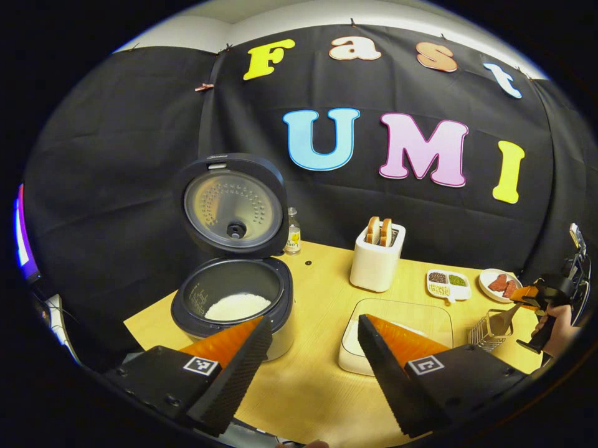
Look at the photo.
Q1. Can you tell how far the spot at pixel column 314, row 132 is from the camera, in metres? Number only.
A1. 0.738

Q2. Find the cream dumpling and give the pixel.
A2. not in the image

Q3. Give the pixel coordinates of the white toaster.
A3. column 375, row 261

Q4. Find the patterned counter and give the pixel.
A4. can't see any patterned counter

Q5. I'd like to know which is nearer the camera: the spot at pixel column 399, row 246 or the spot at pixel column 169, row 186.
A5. spot at pixel column 399, row 246

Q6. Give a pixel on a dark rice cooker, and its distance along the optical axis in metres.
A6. column 234, row 305, 0.403 metres

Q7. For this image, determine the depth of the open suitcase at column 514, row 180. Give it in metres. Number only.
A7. not in view

